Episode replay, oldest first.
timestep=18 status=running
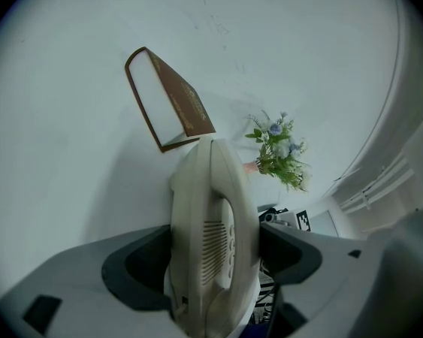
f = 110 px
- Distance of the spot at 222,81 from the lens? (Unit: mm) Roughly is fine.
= 300
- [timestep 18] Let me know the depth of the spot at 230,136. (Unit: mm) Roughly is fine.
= 475
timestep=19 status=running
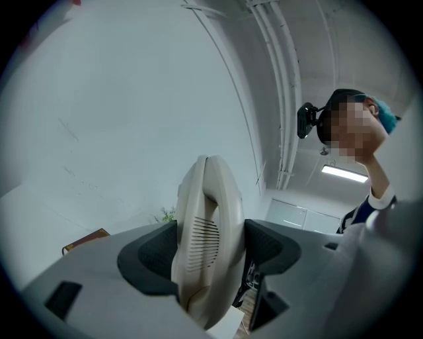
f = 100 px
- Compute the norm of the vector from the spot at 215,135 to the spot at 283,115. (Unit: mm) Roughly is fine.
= 1331
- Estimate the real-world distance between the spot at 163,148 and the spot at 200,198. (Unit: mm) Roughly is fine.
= 452
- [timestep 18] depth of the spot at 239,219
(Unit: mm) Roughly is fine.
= 71
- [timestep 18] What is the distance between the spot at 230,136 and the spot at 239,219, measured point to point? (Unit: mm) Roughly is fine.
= 444
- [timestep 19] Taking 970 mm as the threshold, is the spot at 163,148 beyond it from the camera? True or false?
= false
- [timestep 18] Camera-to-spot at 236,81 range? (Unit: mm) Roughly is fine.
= 301
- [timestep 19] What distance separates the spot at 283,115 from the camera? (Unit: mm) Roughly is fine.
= 1234
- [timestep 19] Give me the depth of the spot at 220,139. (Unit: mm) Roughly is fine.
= 782
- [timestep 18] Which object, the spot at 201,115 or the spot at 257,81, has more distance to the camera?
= spot at 257,81
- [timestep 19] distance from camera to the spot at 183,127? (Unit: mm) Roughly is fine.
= 515
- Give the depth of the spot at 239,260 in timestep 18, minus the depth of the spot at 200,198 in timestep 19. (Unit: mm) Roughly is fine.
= -28
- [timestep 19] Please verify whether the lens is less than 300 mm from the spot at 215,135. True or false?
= false
